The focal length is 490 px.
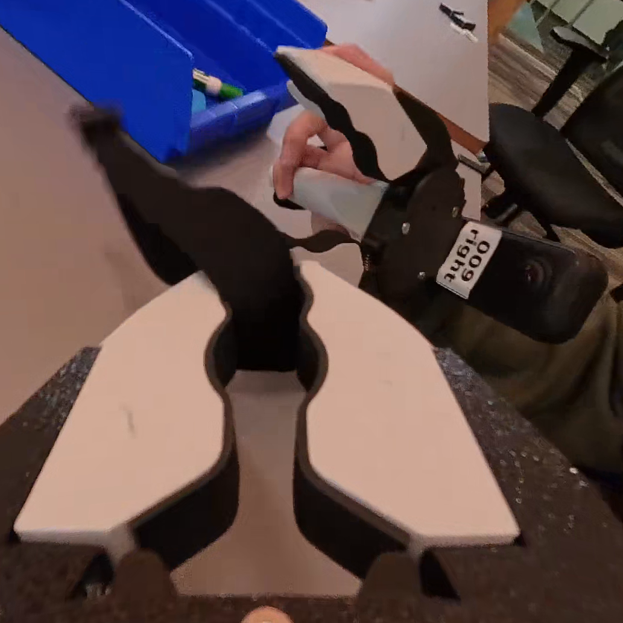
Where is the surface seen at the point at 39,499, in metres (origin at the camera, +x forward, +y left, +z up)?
(0.064, 0.038, -0.026)

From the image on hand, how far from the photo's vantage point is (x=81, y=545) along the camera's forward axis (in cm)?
6.0

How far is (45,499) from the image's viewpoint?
64 mm

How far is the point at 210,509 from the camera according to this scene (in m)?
0.069

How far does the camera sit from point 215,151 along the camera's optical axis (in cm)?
44.6

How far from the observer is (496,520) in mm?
67

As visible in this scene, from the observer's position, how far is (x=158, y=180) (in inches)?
4.46

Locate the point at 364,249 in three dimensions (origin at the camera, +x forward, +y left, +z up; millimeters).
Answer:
(258, -26, 33)

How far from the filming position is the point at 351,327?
100 mm

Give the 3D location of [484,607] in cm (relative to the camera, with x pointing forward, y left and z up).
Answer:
(5.7, -1.9, -3.4)

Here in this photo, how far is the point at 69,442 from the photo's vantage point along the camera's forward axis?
2.81 inches

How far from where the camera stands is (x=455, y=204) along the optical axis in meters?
0.275
